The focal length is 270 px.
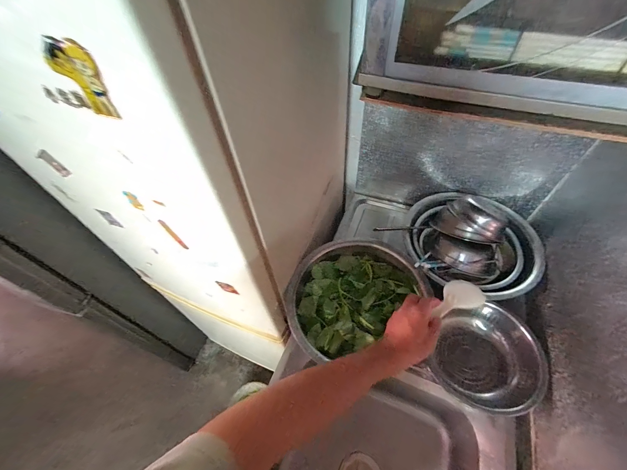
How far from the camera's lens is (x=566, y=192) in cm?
68.8

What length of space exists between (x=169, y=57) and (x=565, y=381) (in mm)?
771

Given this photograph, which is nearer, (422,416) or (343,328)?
(343,328)

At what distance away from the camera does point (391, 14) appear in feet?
0.94

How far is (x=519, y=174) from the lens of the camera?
0.73 metres

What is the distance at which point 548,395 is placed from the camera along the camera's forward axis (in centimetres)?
53.2

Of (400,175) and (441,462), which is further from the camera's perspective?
(400,175)

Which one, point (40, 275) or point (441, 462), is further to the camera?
point (40, 275)

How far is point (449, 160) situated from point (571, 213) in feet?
1.00

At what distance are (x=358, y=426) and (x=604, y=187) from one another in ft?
2.63

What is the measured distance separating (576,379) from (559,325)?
0.12m

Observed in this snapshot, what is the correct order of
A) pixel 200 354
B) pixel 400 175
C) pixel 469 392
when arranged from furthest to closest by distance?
pixel 200 354 > pixel 400 175 > pixel 469 392

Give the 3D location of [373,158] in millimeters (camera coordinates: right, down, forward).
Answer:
(190, -241, 856)

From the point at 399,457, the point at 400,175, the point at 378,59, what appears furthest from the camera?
the point at 400,175

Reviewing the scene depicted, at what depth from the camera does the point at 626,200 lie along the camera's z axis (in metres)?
0.49

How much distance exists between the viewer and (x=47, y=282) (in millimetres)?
950

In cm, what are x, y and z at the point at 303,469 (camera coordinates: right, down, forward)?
(-2.4, 55.5, 64.0)

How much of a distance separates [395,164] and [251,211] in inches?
22.81

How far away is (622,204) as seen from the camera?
0.49 m

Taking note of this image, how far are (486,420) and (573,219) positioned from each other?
49.3cm

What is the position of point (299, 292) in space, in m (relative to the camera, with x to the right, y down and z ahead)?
(-0.034, 0.145, 0.679)

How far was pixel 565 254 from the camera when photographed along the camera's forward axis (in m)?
0.61

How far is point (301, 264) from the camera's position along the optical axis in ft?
2.33
